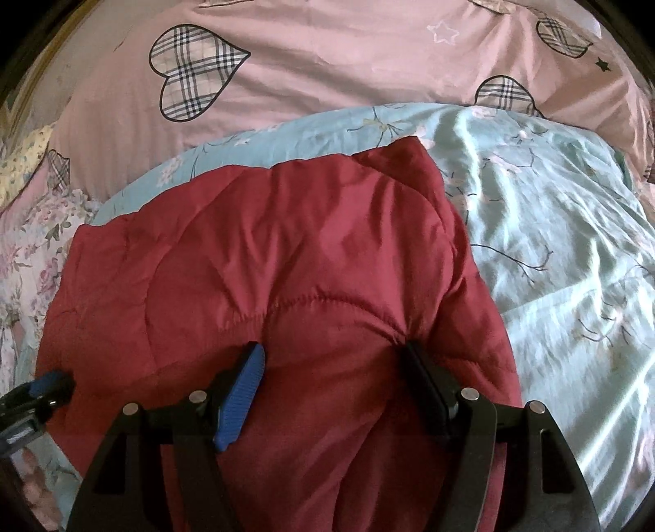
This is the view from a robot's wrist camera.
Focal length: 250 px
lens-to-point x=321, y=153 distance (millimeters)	336
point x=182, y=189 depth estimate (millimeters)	187
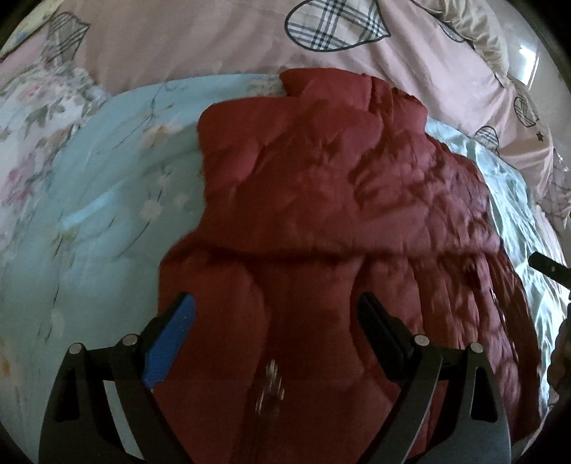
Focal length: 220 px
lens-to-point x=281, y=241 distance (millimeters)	155
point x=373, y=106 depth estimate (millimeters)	276
